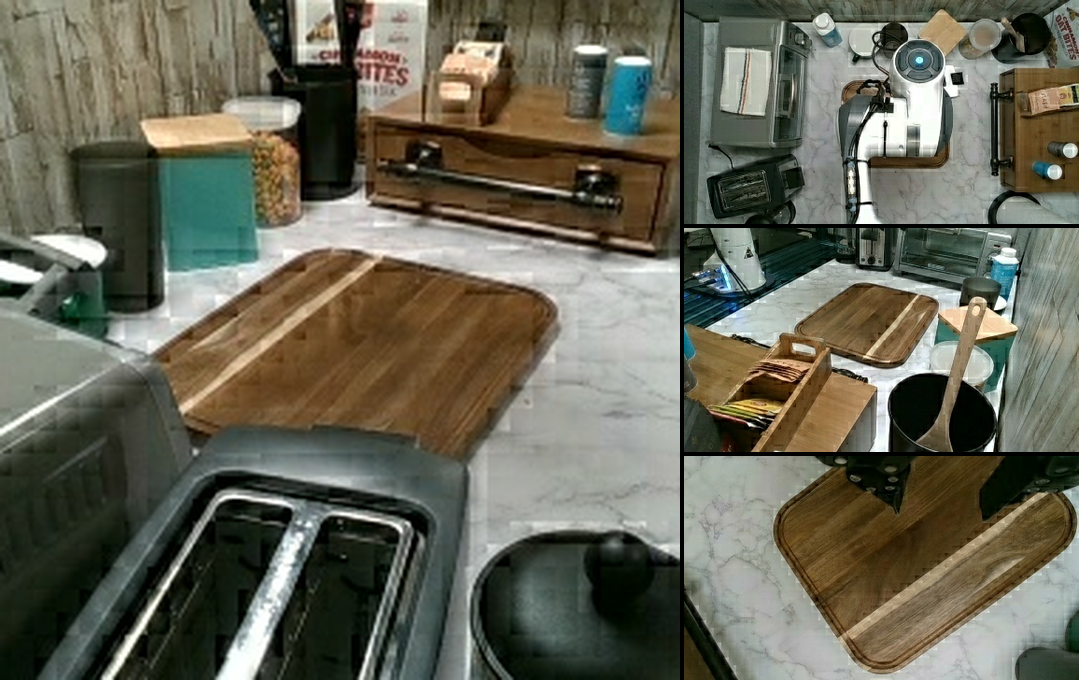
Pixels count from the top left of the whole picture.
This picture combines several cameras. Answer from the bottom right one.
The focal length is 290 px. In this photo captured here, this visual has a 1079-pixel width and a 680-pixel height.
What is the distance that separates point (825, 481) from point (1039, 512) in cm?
32.9

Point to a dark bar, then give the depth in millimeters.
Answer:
[703,642], 377 millimeters

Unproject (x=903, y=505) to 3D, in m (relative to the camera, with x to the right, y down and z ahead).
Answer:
(0.027, -0.093, 0.445)

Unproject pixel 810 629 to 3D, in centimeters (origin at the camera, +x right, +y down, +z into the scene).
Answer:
(-11.7, 9.9, 44.7)

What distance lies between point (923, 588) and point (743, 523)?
0.314 meters

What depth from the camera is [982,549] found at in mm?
425

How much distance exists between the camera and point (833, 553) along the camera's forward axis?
1.462 feet

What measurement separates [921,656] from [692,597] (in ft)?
1.247

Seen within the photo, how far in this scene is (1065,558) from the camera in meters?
0.422

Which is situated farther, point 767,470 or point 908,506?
point 767,470

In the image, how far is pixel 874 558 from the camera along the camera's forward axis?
0.439m

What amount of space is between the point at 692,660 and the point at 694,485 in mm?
293

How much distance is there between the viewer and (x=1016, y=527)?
1.386 ft

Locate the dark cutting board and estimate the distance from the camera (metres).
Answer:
(908,577), 0.430 metres

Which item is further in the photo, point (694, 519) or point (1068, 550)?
point (694, 519)

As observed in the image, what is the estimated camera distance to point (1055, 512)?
418 mm

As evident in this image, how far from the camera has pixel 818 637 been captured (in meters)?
0.444

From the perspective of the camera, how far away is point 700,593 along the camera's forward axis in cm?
47.1
